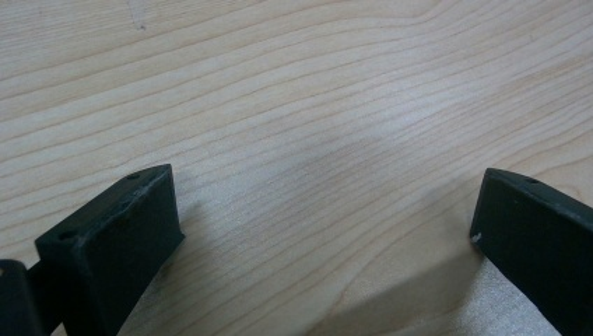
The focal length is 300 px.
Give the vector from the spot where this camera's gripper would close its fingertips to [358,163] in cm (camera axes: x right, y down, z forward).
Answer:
(1.8, -0.9, 2.5)

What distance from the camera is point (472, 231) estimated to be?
12.7 cm

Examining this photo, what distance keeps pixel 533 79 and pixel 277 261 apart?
0.16 meters

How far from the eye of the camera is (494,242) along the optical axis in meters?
0.09

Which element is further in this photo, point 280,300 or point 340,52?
point 340,52

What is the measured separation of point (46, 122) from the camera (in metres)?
0.14

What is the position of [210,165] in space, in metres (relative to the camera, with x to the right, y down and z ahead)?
(-0.037, -0.001, 0.133)

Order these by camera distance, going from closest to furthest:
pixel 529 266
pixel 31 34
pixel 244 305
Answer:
pixel 529 266, pixel 244 305, pixel 31 34

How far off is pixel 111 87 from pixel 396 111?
13.7 cm

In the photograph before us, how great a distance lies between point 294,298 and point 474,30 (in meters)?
0.17

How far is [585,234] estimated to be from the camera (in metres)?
0.07

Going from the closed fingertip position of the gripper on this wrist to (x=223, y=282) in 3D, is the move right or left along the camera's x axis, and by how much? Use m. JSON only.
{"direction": "left", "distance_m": 0.039}

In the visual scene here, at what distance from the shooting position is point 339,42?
15.8 cm

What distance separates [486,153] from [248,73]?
120 mm

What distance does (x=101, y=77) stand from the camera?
0.14m

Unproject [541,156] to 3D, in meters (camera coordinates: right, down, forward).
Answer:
(0.118, -0.005, 0.144)

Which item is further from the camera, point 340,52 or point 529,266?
point 340,52

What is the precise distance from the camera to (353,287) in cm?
12.0

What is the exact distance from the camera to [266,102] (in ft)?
0.47

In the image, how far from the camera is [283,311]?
0.12 metres

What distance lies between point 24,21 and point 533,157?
0.26 m

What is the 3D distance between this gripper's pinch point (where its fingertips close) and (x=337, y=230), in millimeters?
25

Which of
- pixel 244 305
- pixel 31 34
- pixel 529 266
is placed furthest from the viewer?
pixel 31 34

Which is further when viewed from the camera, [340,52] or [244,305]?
[340,52]

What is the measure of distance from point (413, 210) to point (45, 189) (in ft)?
0.51

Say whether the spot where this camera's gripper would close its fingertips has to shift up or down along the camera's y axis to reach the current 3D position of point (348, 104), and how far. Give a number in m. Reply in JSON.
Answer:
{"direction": "up", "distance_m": 0.037}

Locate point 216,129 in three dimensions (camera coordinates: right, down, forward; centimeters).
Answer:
(-3.6, -1.7, 13.8)
